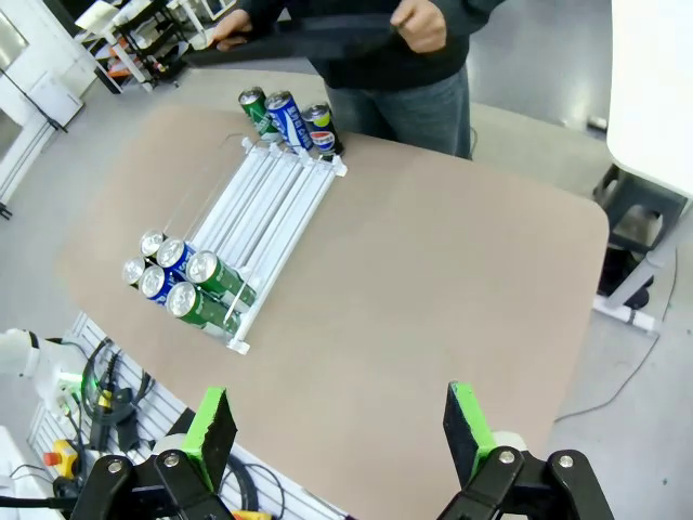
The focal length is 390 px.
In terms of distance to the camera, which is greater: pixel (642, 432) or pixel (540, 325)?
Pixel (642, 432)

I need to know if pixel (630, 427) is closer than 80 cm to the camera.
No

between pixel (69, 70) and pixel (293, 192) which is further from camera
Pixel (69, 70)

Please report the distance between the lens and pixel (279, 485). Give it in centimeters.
Around 64.5 cm

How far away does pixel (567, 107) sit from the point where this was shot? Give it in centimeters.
Around 171.4 cm

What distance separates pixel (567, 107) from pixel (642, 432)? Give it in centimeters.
Around 159.8 cm

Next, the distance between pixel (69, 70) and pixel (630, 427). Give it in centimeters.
Around 494.8 cm

